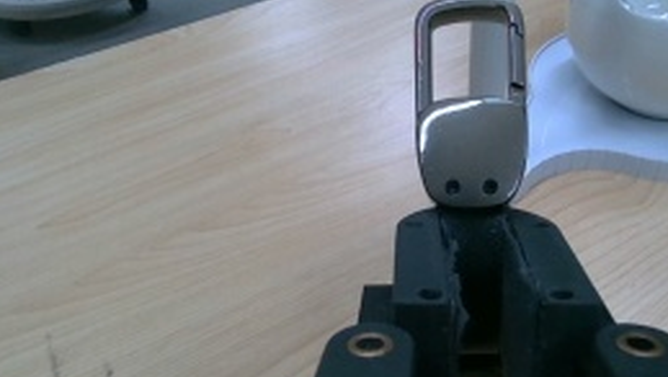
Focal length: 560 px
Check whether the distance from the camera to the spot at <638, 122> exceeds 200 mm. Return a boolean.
True
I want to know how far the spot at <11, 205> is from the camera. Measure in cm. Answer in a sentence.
In camera coordinates, the spot at <11, 205> has a depth of 36.2 cm.
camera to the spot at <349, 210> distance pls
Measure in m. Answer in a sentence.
The distance between the lens and the spot at <349, 210> is 0.323 m.
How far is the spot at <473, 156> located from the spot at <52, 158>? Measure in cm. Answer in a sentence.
Measured in 3D, the distance from the spot at <473, 156> to the spot at <52, 158> is 35.3 cm.
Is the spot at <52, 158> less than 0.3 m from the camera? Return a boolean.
False
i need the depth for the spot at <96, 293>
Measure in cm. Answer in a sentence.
Looking through the camera, the spot at <96, 293> is about 30.2 cm away.
